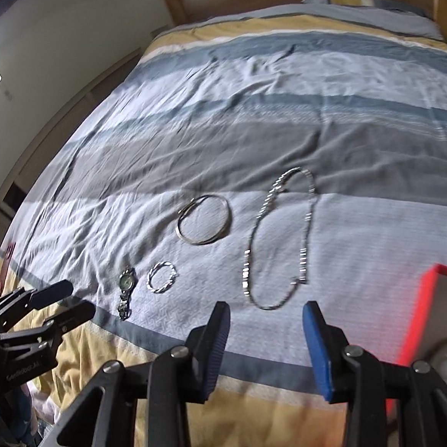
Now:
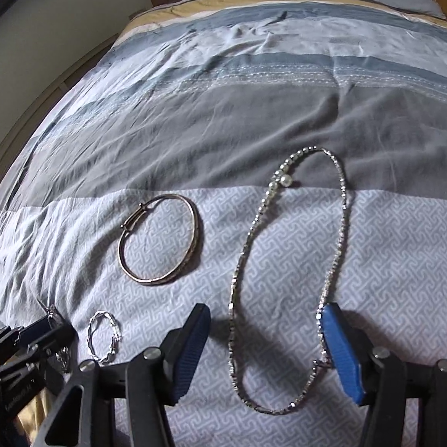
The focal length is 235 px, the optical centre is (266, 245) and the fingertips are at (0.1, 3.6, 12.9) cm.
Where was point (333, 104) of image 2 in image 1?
[316, 139]
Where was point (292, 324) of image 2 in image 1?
[280, 262]
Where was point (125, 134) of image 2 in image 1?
[174, 152]
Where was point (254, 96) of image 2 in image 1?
[265, 132]
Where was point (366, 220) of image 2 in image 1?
[324, 209]
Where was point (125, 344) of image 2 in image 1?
[180, 277]
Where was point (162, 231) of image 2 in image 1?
[206, 215]
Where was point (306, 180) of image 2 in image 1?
[292, 188]
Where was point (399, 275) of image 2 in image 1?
[341, 238]
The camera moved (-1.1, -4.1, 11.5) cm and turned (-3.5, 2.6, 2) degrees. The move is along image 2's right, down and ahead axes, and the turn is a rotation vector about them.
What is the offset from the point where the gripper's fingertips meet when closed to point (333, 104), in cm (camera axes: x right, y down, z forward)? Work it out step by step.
In image 1: (316, 139)
Lens distortion: too large to triangulate
Depth by eye ≈ 18.4 cm
Right of the camera ≈ 6.3 cm
Down from the camera ≈ -13.2 cm
From the fingertips = (right, down, depth) − fingertips = (6.3, -13.2, 18.4) − (0.1, 3.6, 12.9) = (6.2, -16.8, 5.5) cm
Between the fingers? no
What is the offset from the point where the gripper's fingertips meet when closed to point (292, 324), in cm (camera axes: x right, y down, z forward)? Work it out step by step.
In image 1: (280, 262)
Lens distortion: small
Without the rotation = (280, 262) rotated by (3.5, -2.6, -2) degrees = (270, 247)
Parallax in y = 247 − 324 = -77 px
Pixels from centre = 247 − 245 = 2 px
Depth = (focal length × move down − pixels from centre × move ahead) ÷ parallax = (235 × (-4.1) − 2 × 11.5) ÷ (-77) = (-963.5 − 23) ÷ (-77) = -986.5 ÷ (-77) = 12.8 cm
Right of the camera ≈ 1.5 cm
Down from the camera ≈ 4.5 cm
From the fingertips = (right, down, depth) − fingertips = (1.5, 4.5, 12.8) − (0.1, 3.6, 12.9) = (1.4, 0.9, -0.1) cm
Between the fingers? yes
